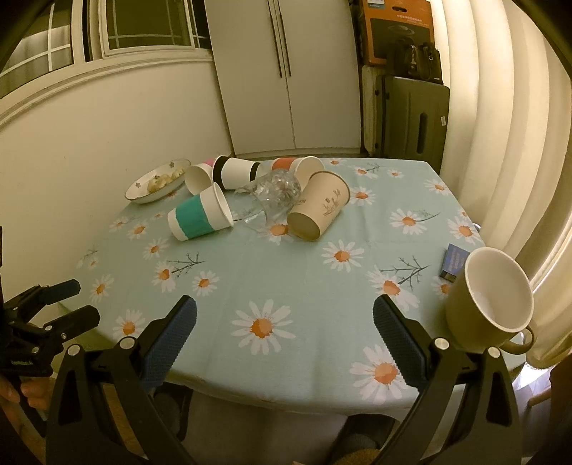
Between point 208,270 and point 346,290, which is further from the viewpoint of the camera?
point 208,270

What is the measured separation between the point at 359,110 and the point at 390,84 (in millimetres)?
544

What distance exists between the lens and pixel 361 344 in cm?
18.3

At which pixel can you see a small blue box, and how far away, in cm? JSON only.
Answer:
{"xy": [455, 261], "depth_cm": 21.6}

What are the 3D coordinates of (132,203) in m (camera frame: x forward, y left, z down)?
(0.498, 0.418, -0.093)

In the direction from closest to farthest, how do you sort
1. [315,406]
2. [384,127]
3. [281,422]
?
[315,406] < [281,422] < [384,127]

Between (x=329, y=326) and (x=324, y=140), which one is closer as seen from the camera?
(x=329, y=326)

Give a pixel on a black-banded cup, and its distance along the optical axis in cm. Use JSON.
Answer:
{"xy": [236, 172], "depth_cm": 39.8}

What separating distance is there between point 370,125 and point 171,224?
138.1 cm

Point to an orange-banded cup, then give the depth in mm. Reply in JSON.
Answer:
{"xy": [296, 165], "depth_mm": 334}

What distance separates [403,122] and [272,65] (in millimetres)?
960

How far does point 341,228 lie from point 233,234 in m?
0.16

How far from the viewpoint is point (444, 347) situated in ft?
0.19

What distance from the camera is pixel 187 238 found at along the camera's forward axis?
0.32 metres

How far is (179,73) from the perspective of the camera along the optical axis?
35.62 inches

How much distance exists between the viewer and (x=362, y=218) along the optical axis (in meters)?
0.32

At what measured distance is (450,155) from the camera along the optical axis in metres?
0.85

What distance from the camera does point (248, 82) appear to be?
1.28 m

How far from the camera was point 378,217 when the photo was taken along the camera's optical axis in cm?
31.7

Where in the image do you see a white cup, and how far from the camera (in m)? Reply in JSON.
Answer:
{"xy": [197, 178], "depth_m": 0.421}

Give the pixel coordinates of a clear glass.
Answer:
(267, 196)

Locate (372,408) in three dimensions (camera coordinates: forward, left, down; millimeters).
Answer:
(136, -78, 150)

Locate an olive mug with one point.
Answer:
[490,303]
